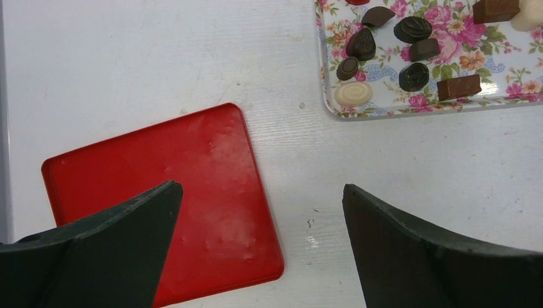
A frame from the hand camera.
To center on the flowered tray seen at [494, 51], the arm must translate right.
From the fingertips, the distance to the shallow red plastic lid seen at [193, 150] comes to 7.5 inches.
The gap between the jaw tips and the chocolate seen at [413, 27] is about 9.9 inches.
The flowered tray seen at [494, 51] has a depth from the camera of 11.3 inches.
